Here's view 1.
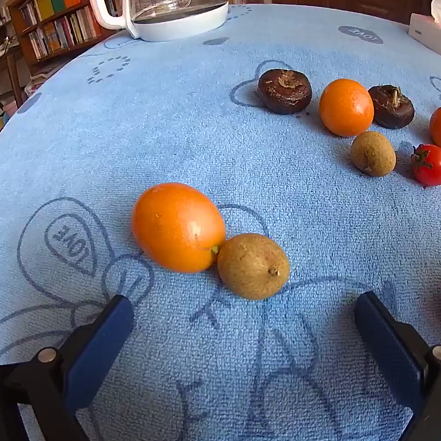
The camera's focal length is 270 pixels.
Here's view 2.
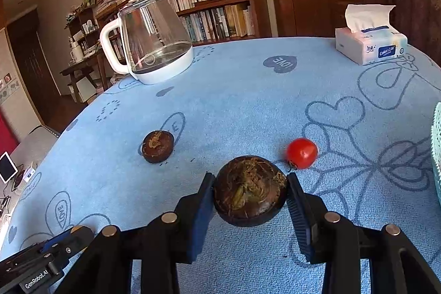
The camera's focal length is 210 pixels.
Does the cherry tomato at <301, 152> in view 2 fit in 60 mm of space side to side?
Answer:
Yes.
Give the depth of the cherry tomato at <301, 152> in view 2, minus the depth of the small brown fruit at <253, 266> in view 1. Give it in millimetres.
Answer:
76 mm.
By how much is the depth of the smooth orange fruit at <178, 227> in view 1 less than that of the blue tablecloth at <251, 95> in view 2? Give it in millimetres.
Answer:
192 mm.
